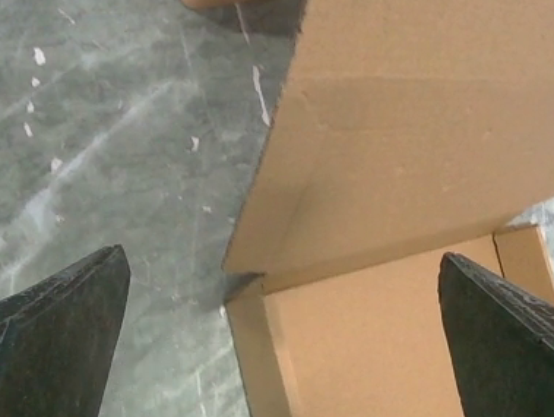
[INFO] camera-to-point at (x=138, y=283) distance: 22.6 centimetres
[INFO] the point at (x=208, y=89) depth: 26.3 centimetres
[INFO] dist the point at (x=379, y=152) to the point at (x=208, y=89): 9.6 centimetres
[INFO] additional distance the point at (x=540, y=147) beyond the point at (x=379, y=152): 7.3 centimetres
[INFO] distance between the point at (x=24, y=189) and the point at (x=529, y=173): 23.9 centimetres
